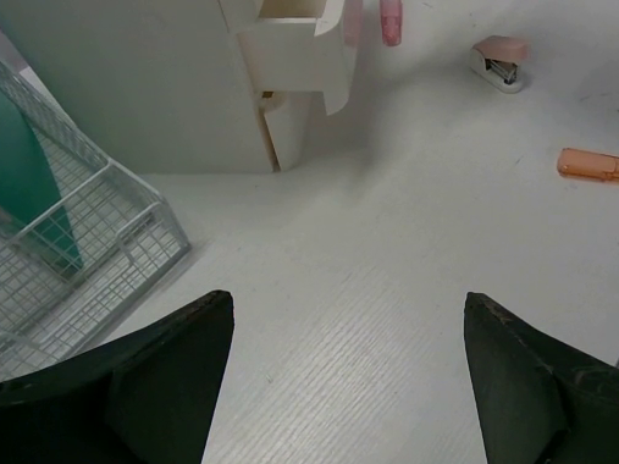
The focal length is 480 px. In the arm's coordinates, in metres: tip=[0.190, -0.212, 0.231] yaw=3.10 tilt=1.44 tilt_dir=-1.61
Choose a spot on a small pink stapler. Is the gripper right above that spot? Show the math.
Small pink stapler: pixel (496, 58)
Where the gripper would land: (366, 439)
Offset right in the picture: about 0.135 m
Offset up in the picture: about 0.364 m
Picture right, in the arm's axes = (cos(yaw), sin(yaw)) = (cos(3.10), sin(3.10)) = (-0.999, 0.042)
Picture up, in the arm's axes = (-sin(yaw), cos(yaw)) = (-0.042, -0.999)
Move = offset right * picture right + offset up * picture up = 0.135 * (-0.999, 0.042) + 0.364 * (-0.042, -0.999) = (-0.150, -0.358) m
Goal = tip + move = (0.190, -0.212) + (-0.150, -0.358) = (0.040, -0.570) m
Distance to move = sqrt((-0.150)^2 + (-0.358)^2) = 0.388 m
Lined up (within 0.02 m)? 0.388 >= 0.02, so no
